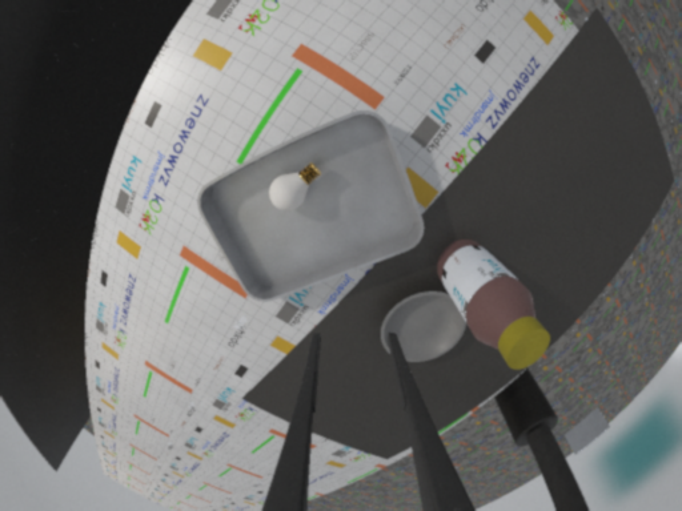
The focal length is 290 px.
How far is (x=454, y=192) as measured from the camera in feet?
0.699

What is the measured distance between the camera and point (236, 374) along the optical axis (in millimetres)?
298

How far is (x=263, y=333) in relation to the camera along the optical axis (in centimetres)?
27.1

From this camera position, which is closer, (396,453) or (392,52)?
(392,52)

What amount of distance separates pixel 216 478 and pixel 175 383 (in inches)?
13.77

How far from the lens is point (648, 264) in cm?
119.0

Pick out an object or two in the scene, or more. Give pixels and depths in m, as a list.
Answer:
- bulb (292,188): 0.187 m
- bottle (493,302): 0.154 m
- bowl (424,325): 0.260 m
- tray (332,213): 0.219 m

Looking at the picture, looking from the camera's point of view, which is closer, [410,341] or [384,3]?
[384,3]

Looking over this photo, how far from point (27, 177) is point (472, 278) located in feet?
1.767

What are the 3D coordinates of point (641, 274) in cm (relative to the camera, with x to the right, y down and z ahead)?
(215.3, 13.8, 122.3)

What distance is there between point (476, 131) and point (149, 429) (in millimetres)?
657

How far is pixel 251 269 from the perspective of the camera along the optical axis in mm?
238

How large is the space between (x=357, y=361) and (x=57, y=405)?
39.17 inches

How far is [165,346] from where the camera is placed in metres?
0.286

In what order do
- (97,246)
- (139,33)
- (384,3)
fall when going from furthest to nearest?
1. (139,33)
2. (97,246)
3. (384,3)

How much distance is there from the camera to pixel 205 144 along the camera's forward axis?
7.85 inches

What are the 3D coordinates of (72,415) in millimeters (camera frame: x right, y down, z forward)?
(-1009, 603, 604)

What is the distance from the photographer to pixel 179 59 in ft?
0.553
